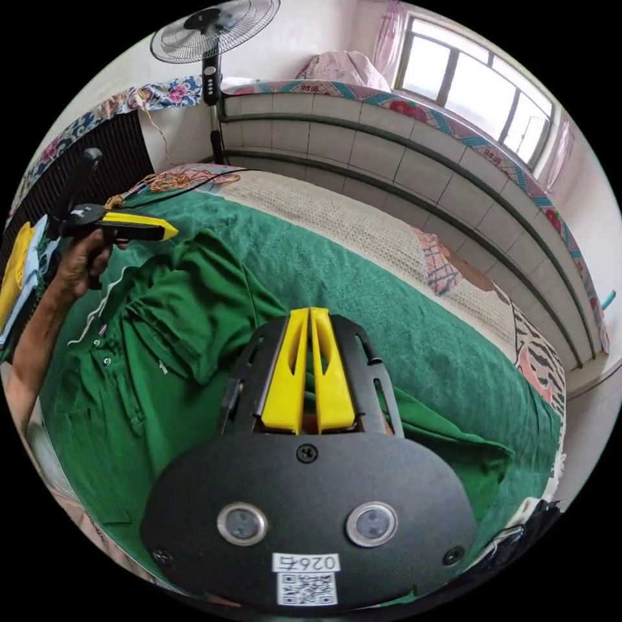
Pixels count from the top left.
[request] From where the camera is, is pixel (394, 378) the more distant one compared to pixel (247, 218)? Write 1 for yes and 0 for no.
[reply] 0
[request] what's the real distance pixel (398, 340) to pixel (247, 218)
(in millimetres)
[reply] 432 mm
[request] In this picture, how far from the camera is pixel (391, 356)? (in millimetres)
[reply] 278 mm
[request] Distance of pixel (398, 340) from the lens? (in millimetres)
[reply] 291 mm
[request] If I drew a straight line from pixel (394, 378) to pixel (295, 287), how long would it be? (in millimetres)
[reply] 225 mm
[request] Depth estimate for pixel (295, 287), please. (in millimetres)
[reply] 318 mm
